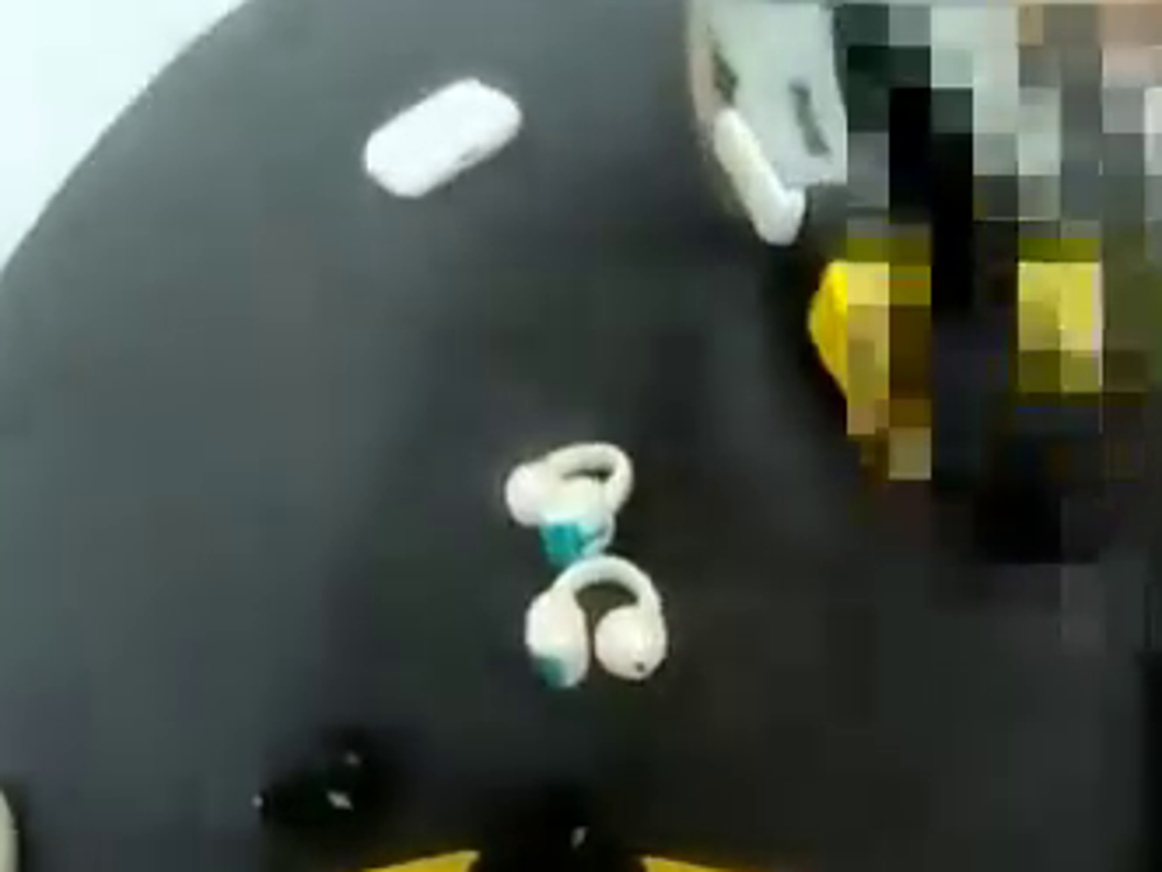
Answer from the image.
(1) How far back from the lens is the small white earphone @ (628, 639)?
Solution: About 0.142 meters.
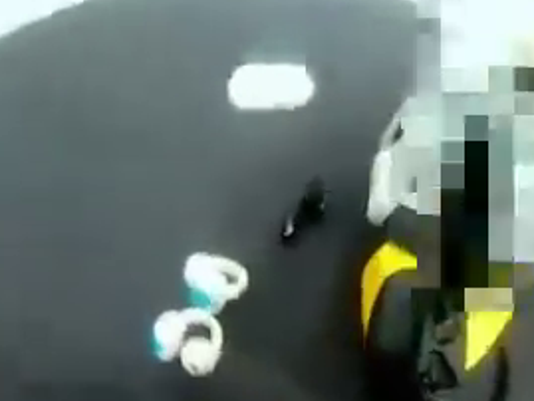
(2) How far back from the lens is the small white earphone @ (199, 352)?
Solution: About 0.160 meters.
